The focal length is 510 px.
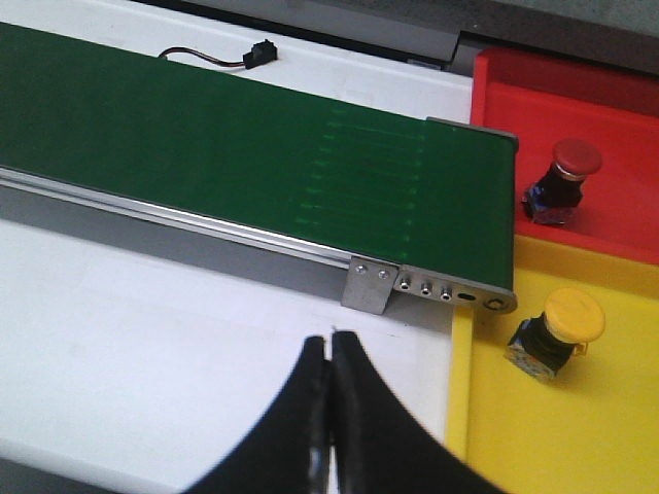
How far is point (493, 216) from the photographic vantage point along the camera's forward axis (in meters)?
0.370

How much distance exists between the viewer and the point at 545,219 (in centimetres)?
44.5

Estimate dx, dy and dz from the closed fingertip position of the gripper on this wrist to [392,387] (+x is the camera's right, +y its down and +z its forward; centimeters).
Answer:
(4.5, 7.7, 24.7)

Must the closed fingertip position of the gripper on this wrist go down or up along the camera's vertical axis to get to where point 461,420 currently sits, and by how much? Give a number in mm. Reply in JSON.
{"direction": "down", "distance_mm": 87}

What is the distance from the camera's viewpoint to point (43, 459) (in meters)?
0.320

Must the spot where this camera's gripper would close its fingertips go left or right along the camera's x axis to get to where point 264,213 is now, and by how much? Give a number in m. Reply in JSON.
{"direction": "left", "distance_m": 0.047}

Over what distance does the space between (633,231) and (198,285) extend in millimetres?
385

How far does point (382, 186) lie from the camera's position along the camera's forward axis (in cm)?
37.9

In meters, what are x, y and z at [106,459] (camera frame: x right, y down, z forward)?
(-0.138, 0.141, 0.321)

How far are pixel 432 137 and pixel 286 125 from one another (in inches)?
4.67

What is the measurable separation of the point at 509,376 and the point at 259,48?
0.413m

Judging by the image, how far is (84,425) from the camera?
1.089ft

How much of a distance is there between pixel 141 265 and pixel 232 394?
0.130m

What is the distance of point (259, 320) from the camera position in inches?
15.14

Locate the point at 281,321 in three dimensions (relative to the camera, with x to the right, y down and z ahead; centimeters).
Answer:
(-3.4, 6.6, 38.6)

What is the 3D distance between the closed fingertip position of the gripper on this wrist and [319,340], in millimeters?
13

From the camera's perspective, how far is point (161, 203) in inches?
13.84

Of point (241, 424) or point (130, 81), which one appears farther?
point (130, 81)

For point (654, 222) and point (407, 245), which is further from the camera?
point (654, 222)

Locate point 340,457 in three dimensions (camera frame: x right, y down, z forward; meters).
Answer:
(0.003, 0.040, 0.091)

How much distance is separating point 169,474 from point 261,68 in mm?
413

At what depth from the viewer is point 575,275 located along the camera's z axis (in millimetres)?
421

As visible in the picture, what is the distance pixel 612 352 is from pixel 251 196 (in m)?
0.297

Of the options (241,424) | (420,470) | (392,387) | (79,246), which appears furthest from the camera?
(79,246)

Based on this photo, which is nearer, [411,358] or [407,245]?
[407,245]

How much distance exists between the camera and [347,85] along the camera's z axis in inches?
21.87

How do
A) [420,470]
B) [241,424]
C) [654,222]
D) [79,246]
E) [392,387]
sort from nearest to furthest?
[420,470] < [241,424] < [392,387] < [79,246] < [654,222]
